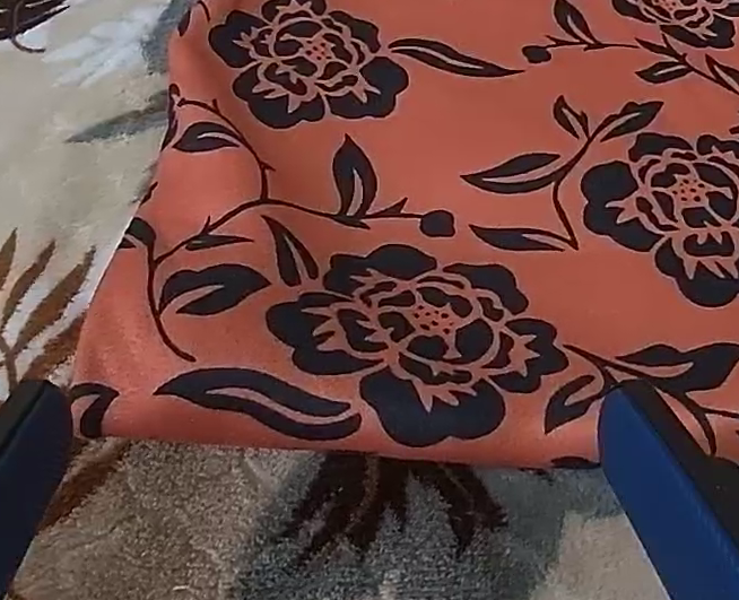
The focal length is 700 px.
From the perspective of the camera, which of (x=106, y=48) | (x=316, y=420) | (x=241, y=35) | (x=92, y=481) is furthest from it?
(x=106, y=48)

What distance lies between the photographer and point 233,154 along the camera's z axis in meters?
0.21

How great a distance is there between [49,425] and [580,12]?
0.846 feet

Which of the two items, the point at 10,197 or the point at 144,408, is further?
the point at 10,197

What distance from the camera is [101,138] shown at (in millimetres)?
278

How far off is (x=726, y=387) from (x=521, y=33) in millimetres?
163

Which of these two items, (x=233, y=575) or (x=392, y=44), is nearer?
(x=233, y=575)

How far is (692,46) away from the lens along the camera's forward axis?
25.3cm

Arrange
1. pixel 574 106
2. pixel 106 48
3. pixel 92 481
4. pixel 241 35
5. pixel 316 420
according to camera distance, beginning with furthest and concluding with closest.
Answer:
1. pixel 106 48
2. pixel 241 35
3. pixel 574 106
4. pixel 92 481
5. pixel 316 420

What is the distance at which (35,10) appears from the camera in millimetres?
345

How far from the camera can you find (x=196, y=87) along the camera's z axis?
0.759 feet

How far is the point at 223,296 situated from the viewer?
17.9 cm

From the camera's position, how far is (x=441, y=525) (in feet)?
0.61

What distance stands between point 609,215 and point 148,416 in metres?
0.15

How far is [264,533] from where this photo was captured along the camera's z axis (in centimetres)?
18.5

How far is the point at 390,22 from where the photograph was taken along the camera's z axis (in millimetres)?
265

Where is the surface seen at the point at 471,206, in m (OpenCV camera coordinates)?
(0.032, -0.029, 0.215)

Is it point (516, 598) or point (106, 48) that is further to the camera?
point (106, 48)

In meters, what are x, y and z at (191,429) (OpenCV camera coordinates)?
(-0.045, 0.035, 0.174)

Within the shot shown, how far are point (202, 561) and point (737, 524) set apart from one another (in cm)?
14.4

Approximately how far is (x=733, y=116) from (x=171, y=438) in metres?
0.22

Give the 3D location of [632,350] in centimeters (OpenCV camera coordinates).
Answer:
(7.0, 1.5, 17.5)
